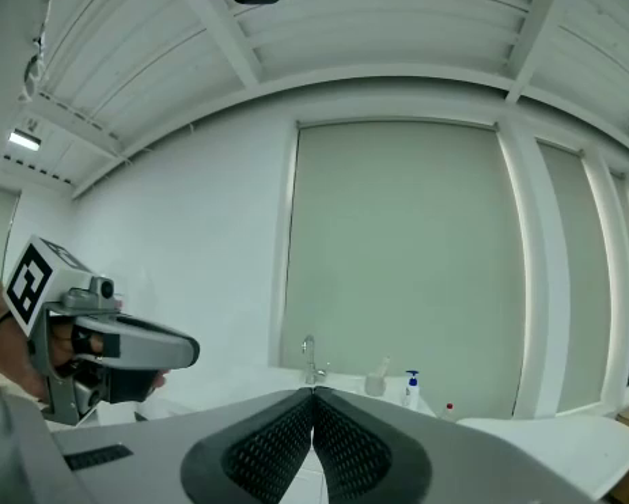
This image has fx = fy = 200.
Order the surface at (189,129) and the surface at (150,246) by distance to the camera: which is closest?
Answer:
the surface at (150,246)
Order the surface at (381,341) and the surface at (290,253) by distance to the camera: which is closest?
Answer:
the surface at (381,341)
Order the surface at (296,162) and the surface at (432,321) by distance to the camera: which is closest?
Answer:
the surface at (432,321)
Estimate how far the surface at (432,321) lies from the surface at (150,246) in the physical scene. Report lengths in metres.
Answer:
2.15 m
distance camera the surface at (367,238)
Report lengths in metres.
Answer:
1.25 m
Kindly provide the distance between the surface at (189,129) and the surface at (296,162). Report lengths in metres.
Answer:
1.21 m
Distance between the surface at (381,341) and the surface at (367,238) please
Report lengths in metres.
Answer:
0.63 m
